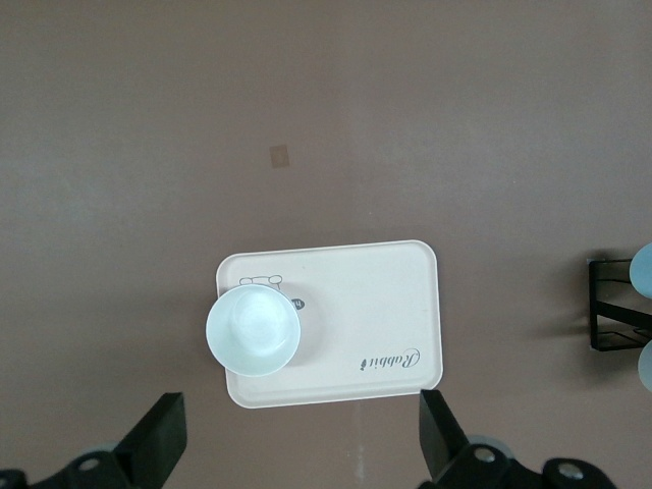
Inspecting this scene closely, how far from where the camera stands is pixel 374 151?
546 millimetres

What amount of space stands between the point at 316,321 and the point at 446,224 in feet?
0.752

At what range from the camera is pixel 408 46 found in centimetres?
53.8

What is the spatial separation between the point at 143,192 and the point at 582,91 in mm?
628

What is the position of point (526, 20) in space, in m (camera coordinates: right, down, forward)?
(0.272, -0.315, 0.540)

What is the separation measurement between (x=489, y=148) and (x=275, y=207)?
12.22 inches

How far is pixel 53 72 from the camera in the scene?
527 millimetres

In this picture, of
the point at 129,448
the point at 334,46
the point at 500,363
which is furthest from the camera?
the point at 500,363

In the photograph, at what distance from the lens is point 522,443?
58.0cm

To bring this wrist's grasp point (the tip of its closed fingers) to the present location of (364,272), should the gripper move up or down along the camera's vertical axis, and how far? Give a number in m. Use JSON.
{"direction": "up", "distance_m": 0.029}

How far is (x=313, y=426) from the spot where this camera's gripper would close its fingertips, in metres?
0.450

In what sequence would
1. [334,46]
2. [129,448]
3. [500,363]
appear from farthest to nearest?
[500,363]
[334,46]
[129,448]

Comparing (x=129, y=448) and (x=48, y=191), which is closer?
(x=129, y=448)

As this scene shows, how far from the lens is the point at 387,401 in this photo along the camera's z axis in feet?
1.871

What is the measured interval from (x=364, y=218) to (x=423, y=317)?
0.538ft

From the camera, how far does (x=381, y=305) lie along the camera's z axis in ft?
1.835

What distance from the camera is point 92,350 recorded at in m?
0.553

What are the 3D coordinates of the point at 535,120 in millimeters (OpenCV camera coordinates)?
(289, -180, 550)

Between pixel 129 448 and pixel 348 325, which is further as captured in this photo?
pixel 348 325

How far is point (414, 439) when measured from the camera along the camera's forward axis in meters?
0.575

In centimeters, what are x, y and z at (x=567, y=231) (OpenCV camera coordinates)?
(34.3, -2.5, 56.3)

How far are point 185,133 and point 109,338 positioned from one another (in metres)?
0.306

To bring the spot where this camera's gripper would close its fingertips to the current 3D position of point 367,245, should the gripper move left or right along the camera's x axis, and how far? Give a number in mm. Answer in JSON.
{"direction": "right", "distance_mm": 63}

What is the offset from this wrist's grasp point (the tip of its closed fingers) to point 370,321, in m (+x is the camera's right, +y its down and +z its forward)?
(0.069, 0.040, 0.396)

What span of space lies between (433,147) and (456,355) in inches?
11.75

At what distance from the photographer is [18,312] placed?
0.547 m
